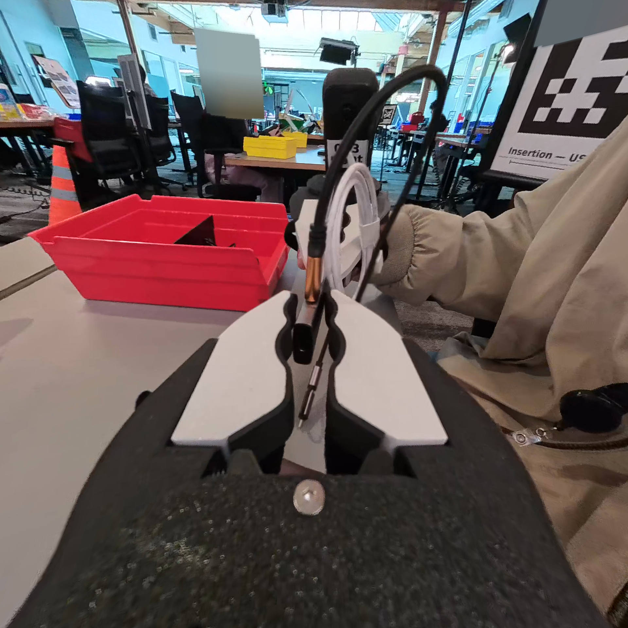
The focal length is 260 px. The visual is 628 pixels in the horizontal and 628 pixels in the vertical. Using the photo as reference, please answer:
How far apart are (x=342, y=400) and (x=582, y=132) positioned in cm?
65.0

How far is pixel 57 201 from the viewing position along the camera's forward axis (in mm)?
1560

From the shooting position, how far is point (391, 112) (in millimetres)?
4987

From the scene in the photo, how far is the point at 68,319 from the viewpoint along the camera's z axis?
356 mm

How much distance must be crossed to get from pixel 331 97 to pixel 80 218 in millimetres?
395

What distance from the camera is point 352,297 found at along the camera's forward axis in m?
0.424

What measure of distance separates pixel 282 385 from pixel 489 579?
0.054 metres

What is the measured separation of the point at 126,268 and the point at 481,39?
22.269 feet

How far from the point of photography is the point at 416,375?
3.13 inches

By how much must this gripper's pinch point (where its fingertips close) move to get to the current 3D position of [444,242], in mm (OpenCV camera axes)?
(175, -84, 206)

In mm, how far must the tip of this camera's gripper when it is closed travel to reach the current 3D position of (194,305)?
294

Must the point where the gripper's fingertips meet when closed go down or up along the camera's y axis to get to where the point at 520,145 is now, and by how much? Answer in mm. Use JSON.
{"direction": "up", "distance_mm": 315}

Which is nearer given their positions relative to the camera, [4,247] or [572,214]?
[572,214]

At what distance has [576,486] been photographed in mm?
222

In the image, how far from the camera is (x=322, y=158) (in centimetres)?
174.3

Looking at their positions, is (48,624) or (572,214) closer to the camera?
(48,624)

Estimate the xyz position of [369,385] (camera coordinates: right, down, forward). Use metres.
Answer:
(0.016, 0.021, 0.076)

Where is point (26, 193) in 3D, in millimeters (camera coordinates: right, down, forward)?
(-3445, -1445, 3159)

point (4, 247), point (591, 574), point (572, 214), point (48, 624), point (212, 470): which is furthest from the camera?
point (4, 247)

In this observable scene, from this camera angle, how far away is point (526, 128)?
49.3cm

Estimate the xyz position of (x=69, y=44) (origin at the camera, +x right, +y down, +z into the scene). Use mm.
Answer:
(-4441, -4905, 4792)

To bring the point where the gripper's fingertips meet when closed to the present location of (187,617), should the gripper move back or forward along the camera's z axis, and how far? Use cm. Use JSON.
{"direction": "back", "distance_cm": 10.6}

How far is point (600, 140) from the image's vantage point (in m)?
0.417

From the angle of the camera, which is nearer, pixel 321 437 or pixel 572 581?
pixel 572 581

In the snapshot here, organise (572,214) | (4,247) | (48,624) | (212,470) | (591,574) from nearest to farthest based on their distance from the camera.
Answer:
(48,624), (212,470), (591,574), (572,214), (4,247)

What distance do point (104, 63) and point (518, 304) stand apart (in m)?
7.765

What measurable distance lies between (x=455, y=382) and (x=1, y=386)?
0.409m
